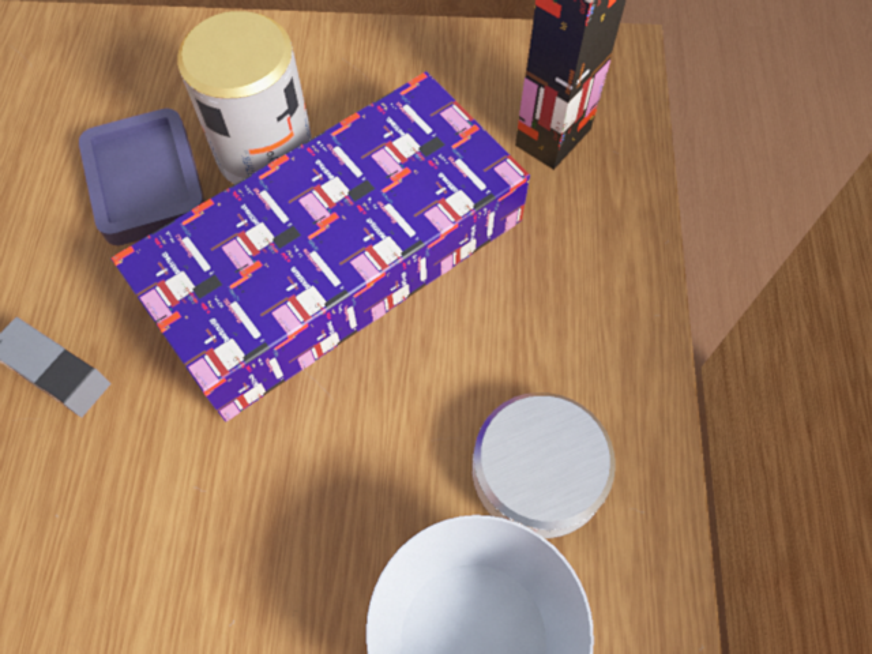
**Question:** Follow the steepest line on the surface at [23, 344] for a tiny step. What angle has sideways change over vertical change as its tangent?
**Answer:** 90 deg

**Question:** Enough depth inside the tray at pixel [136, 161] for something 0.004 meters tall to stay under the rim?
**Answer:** yes

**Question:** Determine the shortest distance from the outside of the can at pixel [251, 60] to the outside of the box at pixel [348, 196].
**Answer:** 0.015 meters

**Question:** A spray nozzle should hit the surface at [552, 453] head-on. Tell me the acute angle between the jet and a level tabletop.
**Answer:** 90 deg

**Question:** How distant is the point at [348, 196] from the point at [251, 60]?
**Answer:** 0.105 meters

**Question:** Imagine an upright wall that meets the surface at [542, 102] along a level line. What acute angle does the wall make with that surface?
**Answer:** 0 deg

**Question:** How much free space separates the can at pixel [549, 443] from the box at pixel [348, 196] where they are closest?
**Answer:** 0.108 meters

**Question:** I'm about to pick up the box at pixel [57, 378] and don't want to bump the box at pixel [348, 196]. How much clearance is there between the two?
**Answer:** 0.047 meters

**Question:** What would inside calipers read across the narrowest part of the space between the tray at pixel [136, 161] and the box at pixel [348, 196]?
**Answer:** 0.029 meters

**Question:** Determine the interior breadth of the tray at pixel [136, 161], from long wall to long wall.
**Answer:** 0.059 meters

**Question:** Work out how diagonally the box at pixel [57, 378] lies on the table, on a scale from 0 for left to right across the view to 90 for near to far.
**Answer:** 32 deg

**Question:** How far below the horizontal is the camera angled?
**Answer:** 65 deg

